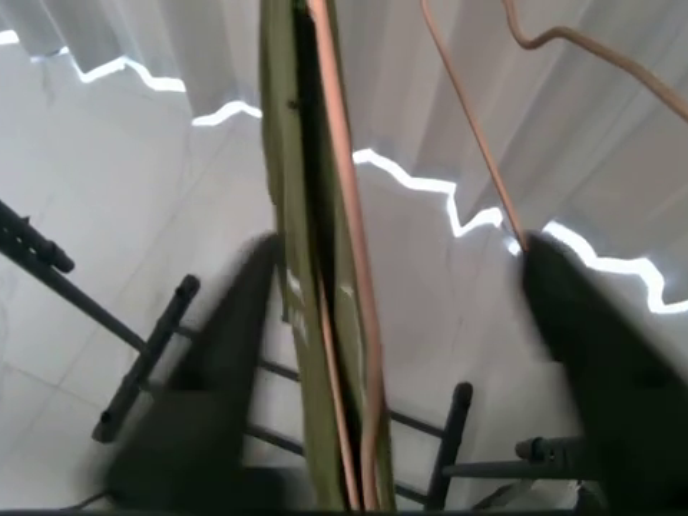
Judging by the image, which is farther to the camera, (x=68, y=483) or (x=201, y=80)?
(x=201, y=80)

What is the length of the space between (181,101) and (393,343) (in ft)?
3.058

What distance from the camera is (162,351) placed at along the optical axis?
3.570 ft

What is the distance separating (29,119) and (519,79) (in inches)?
51.10

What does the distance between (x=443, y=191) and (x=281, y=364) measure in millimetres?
644

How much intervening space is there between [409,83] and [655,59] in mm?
480

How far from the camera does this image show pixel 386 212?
1.283 meters

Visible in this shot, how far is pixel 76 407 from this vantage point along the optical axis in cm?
103.2

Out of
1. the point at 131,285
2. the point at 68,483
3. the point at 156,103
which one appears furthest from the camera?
the point at 156,103

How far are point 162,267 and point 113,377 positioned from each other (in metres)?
0.280

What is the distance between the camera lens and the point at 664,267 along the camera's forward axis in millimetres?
1186

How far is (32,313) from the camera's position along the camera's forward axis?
1.112 meters

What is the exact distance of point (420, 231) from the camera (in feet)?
4.160

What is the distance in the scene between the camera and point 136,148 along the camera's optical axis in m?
1.317

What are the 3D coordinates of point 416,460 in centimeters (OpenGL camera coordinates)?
(16.2, -45.1, -103.0)

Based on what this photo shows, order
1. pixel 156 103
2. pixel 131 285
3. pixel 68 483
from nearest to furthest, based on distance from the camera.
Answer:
pixel 68 483 → pixel 131 285 → pixel 156 103

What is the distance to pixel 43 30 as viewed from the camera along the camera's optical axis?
1336mm

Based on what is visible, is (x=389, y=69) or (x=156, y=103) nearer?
(x=389, y=69)

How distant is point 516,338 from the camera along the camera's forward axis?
1.164 m

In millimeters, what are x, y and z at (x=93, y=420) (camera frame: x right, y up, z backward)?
(-538, -351, -1024)

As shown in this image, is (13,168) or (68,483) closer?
(68,483)

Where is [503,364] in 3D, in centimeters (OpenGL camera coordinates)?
(39.5, -26.3, -113.3)

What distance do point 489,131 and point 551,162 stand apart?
6.20 inches
